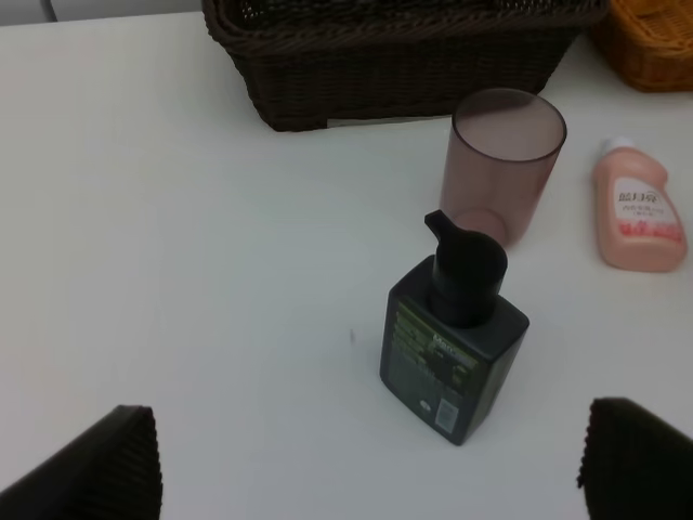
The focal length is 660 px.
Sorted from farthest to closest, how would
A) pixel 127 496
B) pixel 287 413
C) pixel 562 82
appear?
pixel 562 82, pixel 287 413, pixel 127 496

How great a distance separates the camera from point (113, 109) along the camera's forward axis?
0.585 m

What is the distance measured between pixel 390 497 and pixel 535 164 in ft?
0.710

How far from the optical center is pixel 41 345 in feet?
1.430

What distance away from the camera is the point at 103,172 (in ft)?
1.758

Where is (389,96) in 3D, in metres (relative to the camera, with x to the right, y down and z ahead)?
(0.036, -0.131, 0.545)

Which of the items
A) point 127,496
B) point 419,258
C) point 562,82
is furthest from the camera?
point 562,82

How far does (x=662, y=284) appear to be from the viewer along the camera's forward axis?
0.481 m

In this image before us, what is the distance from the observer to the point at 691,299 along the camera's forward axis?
18.63 inches

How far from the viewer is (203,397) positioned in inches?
16.35

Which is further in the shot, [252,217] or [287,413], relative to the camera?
[252,217]

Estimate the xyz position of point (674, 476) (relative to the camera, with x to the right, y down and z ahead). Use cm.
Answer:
(4.5, 3.0, 9.0)

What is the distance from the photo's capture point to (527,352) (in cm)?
44.2

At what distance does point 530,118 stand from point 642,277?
15.1cm

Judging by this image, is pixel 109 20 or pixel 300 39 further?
pixel 109 20

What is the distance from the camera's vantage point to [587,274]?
48.5 cm

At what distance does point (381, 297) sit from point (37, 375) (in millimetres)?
230

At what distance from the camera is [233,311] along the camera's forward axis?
45.6 centimetres

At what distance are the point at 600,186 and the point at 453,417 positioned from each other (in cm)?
24.1

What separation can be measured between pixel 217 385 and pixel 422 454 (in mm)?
135

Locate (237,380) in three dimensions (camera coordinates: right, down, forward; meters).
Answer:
(-0.069, 0.081, 0.423)

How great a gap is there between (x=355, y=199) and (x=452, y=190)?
9.6cm
